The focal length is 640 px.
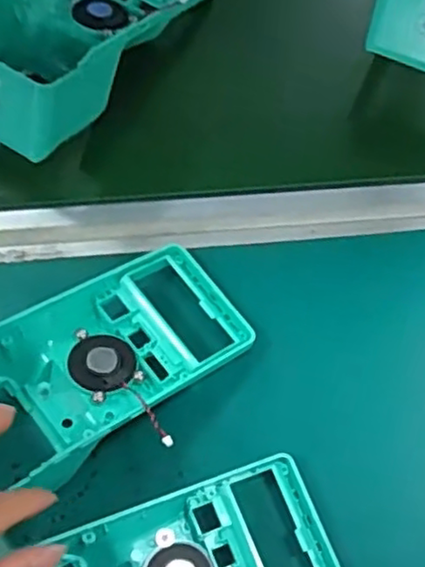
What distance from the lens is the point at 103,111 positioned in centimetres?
46.7

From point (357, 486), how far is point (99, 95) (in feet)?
0.947

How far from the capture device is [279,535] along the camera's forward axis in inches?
13.11

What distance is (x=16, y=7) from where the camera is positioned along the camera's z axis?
46.9 centimetres

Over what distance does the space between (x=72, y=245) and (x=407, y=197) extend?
214 mm

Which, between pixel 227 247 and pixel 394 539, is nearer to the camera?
pixel 394 539

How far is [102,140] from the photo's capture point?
18.27 inches

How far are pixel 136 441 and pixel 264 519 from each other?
3.40 inches

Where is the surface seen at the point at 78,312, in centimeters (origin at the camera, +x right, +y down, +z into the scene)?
(-7.3, 1.8, 37.8)

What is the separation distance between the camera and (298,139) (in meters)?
0.495

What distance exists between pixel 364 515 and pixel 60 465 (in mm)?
162

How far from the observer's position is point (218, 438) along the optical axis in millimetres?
363

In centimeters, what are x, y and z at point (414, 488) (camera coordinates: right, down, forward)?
(11.2, 11.3, 33.2)

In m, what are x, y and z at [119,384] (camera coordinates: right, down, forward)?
(-0.050, 0.057, 0.361)

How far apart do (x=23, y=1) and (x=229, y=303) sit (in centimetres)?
23.8

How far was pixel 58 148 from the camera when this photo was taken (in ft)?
1.511

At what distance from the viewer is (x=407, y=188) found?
0.421 metres

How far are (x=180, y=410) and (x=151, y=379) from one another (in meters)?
0.026

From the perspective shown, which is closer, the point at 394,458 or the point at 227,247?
the point at 394,458

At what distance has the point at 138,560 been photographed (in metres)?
0.320
